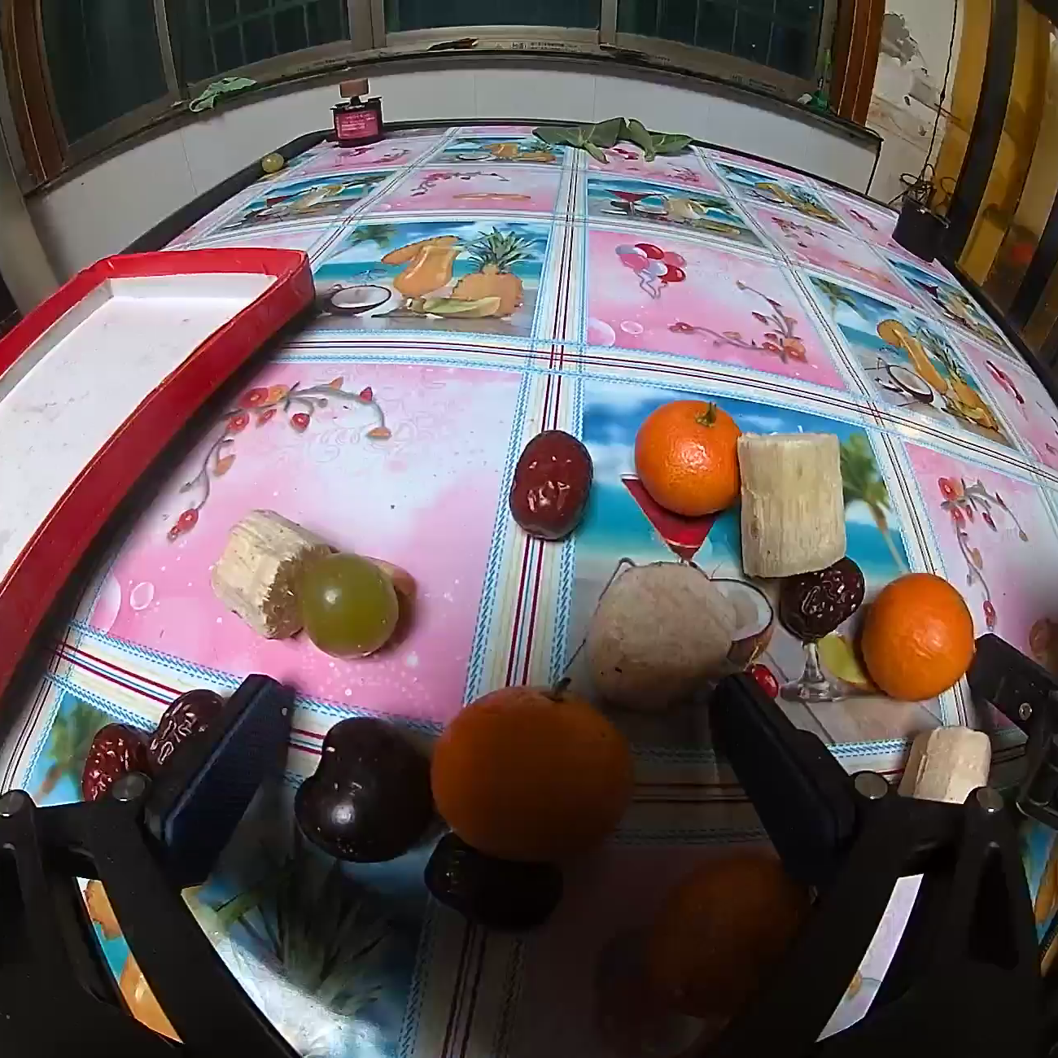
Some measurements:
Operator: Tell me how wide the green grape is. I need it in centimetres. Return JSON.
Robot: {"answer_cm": 2.2}
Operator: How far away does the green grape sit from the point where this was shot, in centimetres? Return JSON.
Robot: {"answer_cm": 10.4}
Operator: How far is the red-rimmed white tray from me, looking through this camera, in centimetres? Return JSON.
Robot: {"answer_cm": 21.8}
